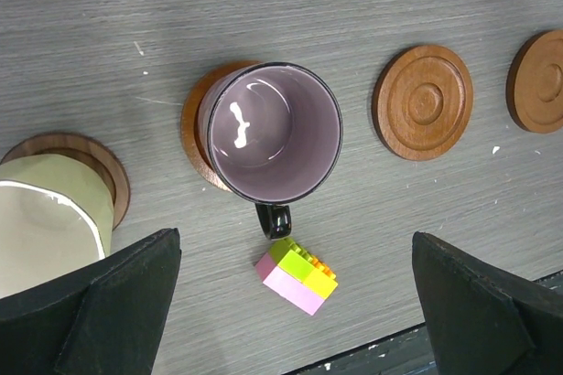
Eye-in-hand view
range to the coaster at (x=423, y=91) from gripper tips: 11.0 inches
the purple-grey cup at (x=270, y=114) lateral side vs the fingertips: left
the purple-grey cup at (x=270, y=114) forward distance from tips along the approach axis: 7.1 inches
